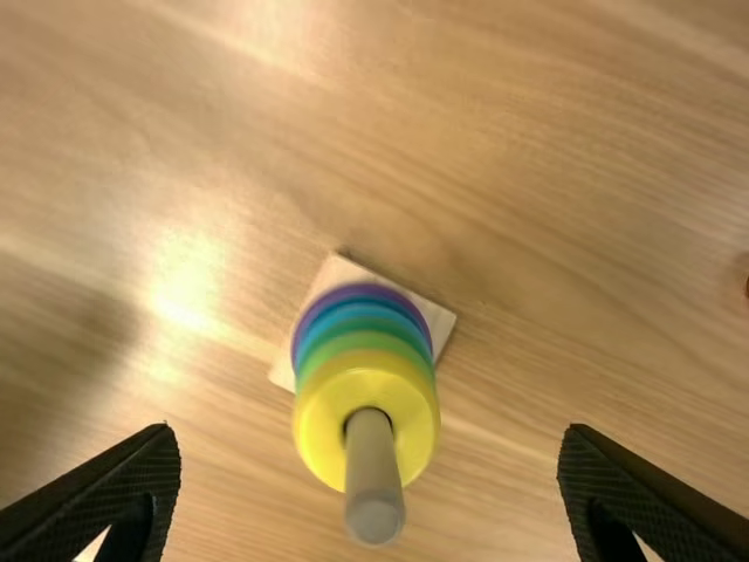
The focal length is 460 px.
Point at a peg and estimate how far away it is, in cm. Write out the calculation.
Pixel: (372, 470)
Opposite edges: (346, 477), (400, 476)
Span in the image = √((400 - 346)² + (477 - 476)²) = 54 px
Real span ≈ 1.4 cm
Distance = focal length · real span / span in the image = 460 · 1.4 / 54 = 11.9 cm
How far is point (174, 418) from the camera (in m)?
0.29
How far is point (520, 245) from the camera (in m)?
0.28
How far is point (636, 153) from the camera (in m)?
0.28
